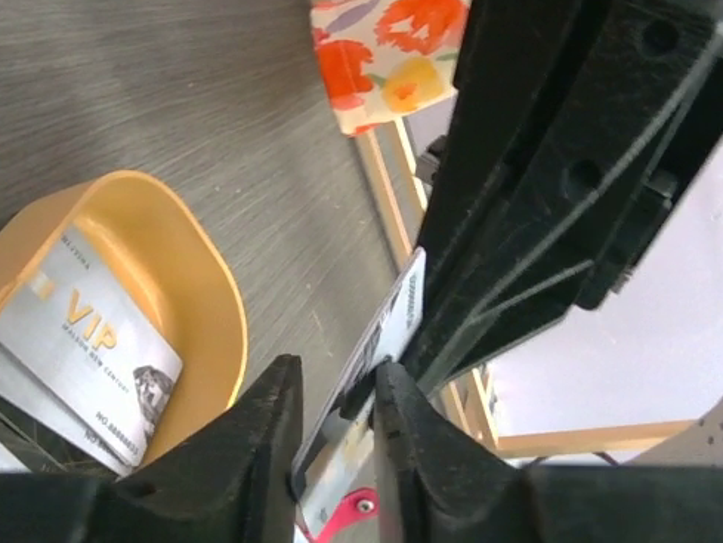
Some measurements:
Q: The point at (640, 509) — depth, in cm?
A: ~3.3 cm
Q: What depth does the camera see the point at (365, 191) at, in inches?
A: ~22.7 in
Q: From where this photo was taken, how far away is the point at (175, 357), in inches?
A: ~10.8 in
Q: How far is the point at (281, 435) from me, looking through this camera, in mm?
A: ~95 mm
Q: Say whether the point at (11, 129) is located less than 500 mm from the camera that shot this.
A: yes
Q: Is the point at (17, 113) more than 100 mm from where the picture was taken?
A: yes
